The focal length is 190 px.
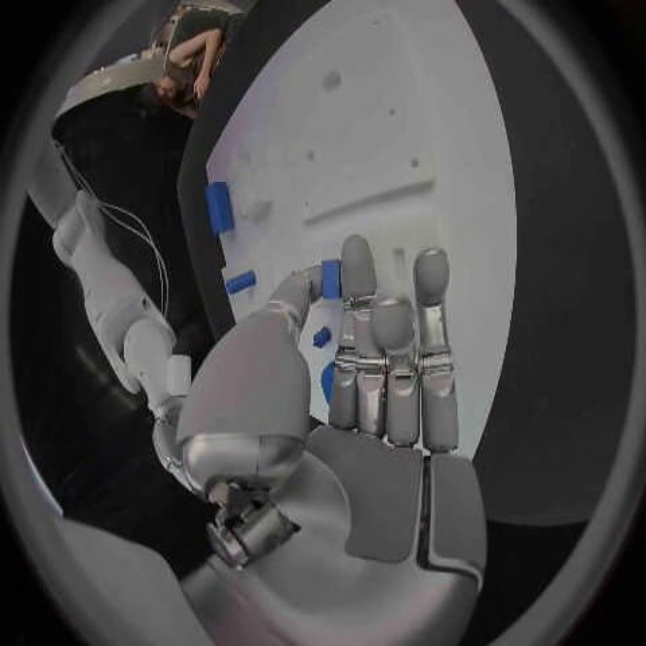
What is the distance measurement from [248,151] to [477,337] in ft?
0.81

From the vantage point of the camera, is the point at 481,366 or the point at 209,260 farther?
the point at 209,260

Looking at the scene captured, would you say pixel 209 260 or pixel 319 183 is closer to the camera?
pixel 319 183

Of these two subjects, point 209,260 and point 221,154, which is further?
point 209,260

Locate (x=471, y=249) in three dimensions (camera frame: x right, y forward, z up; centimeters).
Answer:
(9.0, 8.6, 3.6)

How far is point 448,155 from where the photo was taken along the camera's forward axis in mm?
75

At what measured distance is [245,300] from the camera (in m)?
0.26

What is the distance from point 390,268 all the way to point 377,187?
0.04m

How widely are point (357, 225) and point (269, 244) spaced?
0.372ft

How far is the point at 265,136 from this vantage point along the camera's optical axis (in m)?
0.14

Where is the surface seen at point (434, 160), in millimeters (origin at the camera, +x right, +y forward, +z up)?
(67, 82, 80)

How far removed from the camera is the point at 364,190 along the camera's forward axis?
0.11 meters

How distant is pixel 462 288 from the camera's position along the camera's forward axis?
9.7cm

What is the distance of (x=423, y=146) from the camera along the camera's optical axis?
7.6 centimetres

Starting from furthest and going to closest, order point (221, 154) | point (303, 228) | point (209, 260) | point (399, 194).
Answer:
point (209, 260) > point (221, 154) > point (303, 228) > point (399, 194)

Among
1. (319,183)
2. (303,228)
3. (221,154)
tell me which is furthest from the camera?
(221,154)

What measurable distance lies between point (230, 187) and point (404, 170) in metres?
0.23

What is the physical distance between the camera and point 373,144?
9.3 cm

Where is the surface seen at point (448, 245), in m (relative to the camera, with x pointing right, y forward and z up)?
(0.078, 0.094, 0.039)

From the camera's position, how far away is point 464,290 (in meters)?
0.10

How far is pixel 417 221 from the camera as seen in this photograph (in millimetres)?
97

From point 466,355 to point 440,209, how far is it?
0.08 metres

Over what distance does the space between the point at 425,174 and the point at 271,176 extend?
14.8cm
